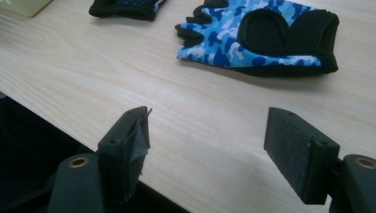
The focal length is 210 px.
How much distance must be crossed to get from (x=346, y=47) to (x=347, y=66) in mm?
18

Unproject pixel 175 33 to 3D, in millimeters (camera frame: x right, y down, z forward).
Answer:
(-11, -68, 189)

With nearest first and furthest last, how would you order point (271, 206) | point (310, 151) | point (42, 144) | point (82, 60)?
point (310, 151)
point (271, 206)
point (82, 60)
point (42, 144)

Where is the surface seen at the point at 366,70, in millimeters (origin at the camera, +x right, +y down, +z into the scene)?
(127, -26, 145)

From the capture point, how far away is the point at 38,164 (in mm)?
277

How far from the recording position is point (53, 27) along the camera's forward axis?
220 millimetres

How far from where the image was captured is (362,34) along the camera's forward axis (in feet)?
0.526

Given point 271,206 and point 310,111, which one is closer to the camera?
point 271,206

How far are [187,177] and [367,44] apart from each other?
6.57 inches

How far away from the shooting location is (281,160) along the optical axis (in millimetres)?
86

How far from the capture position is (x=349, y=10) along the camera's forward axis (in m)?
0.173

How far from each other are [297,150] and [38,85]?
0.683ft

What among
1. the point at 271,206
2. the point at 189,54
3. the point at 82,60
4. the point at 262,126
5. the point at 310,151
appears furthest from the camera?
the point at 82,60

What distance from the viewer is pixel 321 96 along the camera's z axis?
0.140m

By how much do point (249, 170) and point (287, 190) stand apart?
0.076 ft

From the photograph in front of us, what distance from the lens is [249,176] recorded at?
12.3 centimetres

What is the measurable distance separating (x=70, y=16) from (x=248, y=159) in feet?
0.771

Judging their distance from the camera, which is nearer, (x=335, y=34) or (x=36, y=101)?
(x=335, y=34)

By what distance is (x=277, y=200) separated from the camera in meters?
0.115

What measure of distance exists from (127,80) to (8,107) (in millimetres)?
242

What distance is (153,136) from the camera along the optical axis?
5.65 inches

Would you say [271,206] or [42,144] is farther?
[42,144]

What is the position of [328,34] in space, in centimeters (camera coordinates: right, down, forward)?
(10.4, -5.3, 15.0)
